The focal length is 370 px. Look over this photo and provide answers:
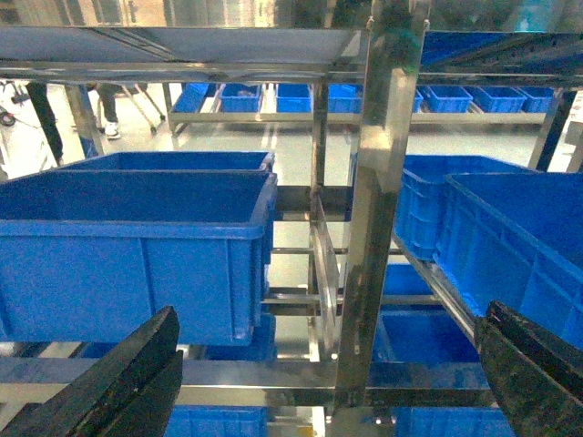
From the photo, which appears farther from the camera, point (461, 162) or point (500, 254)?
point (461, 162)

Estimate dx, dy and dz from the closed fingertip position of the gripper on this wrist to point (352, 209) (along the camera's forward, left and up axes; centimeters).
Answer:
(21.7, -3.7, 3.8)

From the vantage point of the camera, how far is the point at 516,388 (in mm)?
87

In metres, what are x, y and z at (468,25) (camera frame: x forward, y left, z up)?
(0.247, -0.114, 0.137)

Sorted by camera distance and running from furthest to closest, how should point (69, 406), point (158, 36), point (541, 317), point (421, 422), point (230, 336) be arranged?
point (421, 422) > point (230, 336) > point (541, 317) > point (158, 36) > point (69, 406)

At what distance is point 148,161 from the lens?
1036 millimetres

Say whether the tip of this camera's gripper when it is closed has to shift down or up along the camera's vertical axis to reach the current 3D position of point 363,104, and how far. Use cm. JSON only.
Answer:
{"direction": "up", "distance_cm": 11.3}

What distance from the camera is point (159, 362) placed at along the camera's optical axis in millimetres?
87

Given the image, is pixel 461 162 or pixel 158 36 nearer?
pixel 158 36

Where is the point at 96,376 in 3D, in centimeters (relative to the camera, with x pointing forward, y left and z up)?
(7.2, 4.0, -2.9)

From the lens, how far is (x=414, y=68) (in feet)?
0.83

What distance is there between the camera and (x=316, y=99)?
3.241 ft

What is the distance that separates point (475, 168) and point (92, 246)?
99.7cm

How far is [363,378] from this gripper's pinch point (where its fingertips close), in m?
0.36

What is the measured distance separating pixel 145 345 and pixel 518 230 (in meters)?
0.45

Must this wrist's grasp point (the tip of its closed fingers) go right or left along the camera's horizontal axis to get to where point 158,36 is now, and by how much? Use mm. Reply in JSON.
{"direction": "left", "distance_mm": 133}

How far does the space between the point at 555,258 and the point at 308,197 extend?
2.596 feet

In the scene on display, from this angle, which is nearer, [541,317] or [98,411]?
[98,411]

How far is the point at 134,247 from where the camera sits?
1.405ft

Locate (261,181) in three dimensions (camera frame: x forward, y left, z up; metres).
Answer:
(0.733, 0.076, 0.092)

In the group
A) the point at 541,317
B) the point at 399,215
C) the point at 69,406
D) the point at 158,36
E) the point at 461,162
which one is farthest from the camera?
the point at 461,162

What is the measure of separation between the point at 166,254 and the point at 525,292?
0.42 metres

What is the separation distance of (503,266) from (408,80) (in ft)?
1.04

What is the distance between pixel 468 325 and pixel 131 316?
0.48m

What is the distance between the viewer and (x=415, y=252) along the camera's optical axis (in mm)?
754

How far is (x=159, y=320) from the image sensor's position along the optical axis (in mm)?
90

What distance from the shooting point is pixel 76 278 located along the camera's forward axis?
44.9 cm
